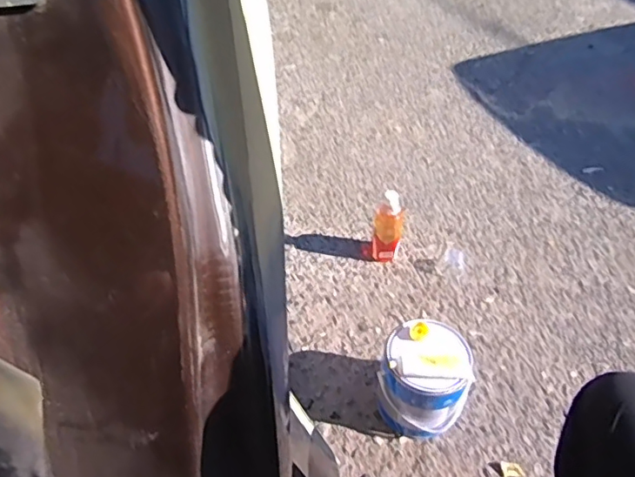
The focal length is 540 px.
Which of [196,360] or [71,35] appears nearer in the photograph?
[71,35]

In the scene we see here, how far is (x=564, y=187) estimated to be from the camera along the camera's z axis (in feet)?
5.134

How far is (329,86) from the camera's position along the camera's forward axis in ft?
6.562

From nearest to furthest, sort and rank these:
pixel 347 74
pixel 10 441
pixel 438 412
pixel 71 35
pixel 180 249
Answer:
pixel 10 441 → pixel 71 35 → pixel 180 249 → pixel 438 412 → pixel 347 74

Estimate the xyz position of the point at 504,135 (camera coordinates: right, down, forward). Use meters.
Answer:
(0.610, -0.336, 1.770)

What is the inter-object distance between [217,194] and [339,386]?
874 mm

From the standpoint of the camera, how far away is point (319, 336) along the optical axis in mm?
1182

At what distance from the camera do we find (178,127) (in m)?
0.275

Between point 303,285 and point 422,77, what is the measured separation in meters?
1.134

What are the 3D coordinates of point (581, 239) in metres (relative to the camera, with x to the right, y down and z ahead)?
(0.688, 0.003, 1.416)

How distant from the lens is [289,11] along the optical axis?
2526 millimetres

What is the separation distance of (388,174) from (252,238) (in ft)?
4.329

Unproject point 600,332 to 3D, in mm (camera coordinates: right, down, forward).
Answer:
(624, 208, 1197)

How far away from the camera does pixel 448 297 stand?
4.144 feet

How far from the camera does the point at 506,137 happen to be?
1.761 m

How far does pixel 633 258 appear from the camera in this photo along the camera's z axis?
4.477ft

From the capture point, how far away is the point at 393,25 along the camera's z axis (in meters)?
2.429

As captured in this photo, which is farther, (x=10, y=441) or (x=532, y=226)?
(x=532, y=226)

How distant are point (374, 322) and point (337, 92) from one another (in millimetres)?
1041

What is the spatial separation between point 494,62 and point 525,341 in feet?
4.443

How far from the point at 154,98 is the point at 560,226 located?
140.3cm

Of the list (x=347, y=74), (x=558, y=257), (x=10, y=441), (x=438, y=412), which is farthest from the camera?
(x=347, y=74)
